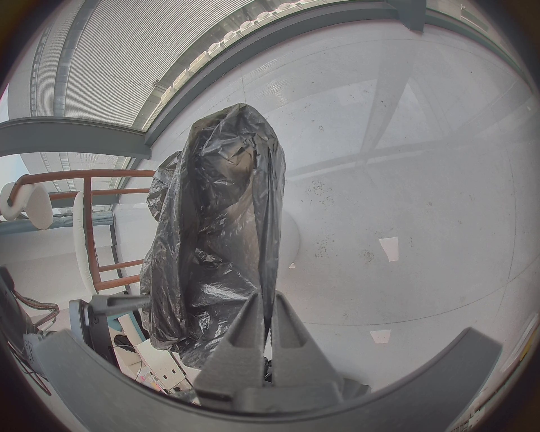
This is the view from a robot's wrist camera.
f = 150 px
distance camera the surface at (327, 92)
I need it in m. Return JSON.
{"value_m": 0.29}
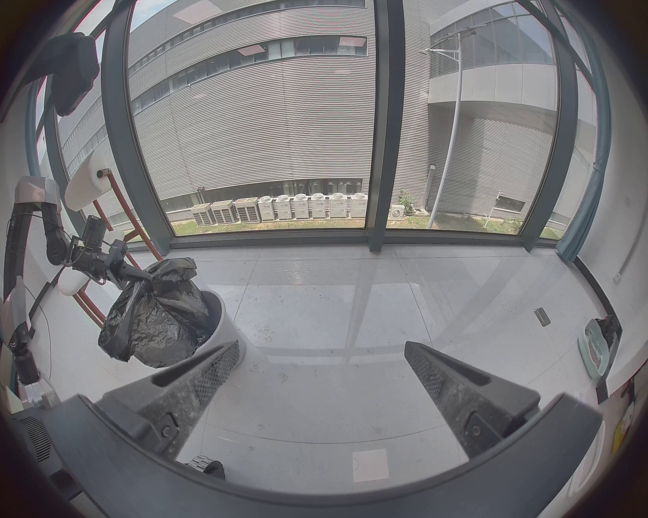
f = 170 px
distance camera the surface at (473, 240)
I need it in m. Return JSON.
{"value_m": 0.97}
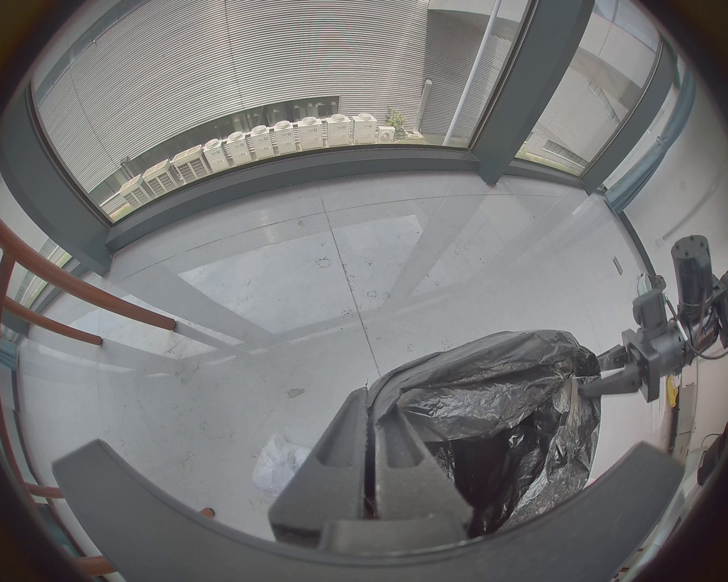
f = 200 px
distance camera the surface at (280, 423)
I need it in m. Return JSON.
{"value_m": 0.30}
